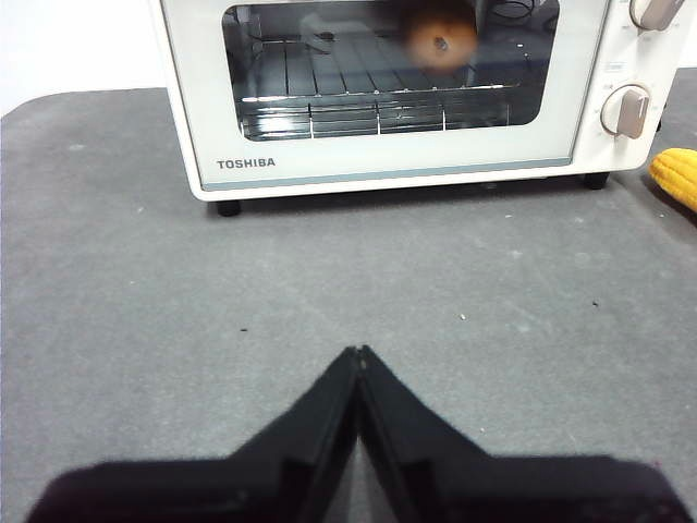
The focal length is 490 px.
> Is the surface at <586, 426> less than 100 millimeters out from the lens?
No
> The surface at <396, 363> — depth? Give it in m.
Close to 0.271 meters.
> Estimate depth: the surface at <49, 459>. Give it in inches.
8.9 inches, roughly.
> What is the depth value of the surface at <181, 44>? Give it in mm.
312 millimeters, roughly.
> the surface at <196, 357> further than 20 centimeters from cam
Yes
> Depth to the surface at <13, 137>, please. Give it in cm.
About 55.5 centimeters from the camera.
